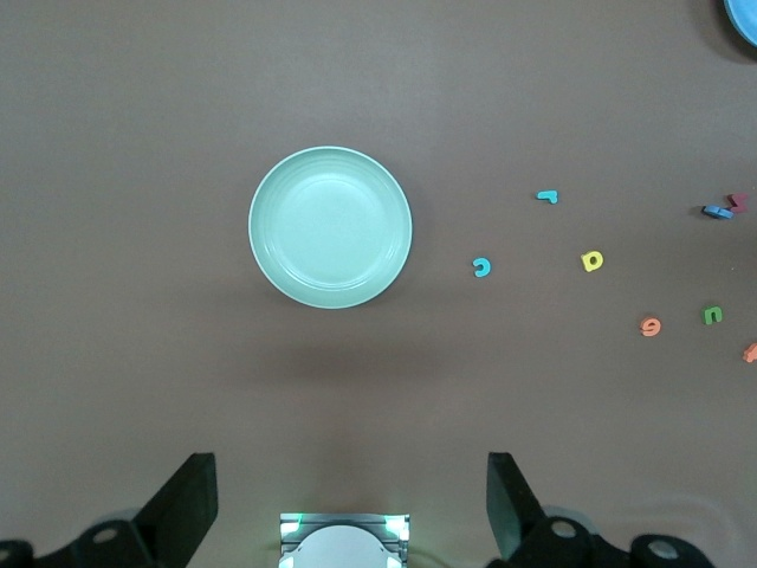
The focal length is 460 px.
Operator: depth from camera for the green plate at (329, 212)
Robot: Roughly 57.1 cm from the viewpoint.
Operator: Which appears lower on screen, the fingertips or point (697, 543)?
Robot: Point (697, 543) is lower in the picture.
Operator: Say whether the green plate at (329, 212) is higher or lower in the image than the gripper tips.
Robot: The green plate at (329, 212) is higher in the image.
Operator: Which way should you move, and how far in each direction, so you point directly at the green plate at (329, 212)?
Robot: Needs 5.6 cm left and 12.1 cm up to point at the green plate at (329, 212).
